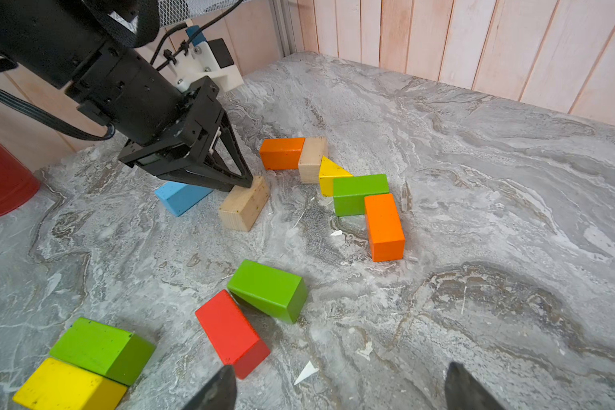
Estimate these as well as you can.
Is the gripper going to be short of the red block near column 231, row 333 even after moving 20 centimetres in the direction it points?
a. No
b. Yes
a
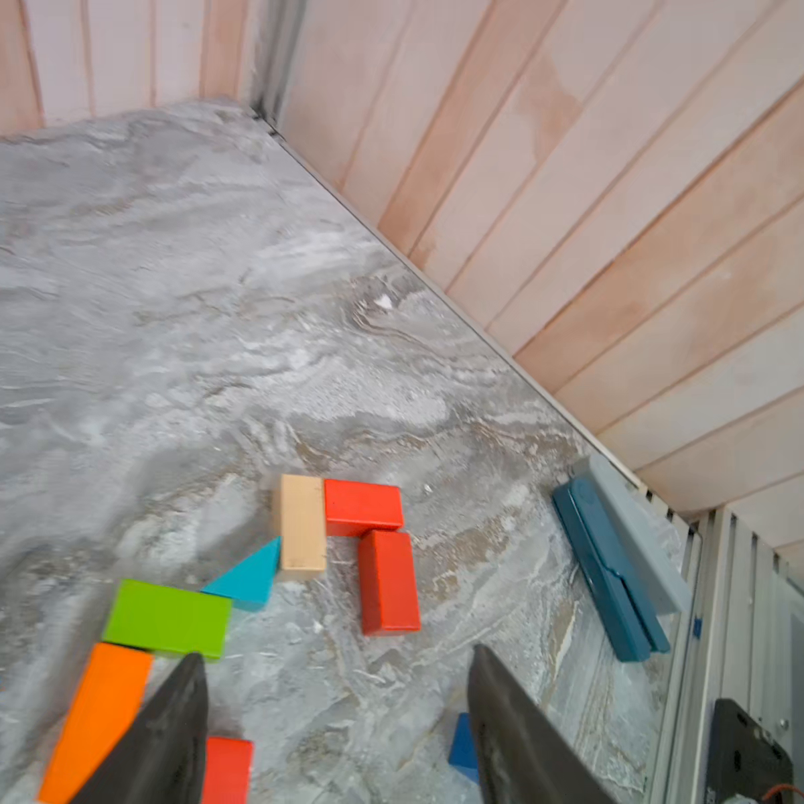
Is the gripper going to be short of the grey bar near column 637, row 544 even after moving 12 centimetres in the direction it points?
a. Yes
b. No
a
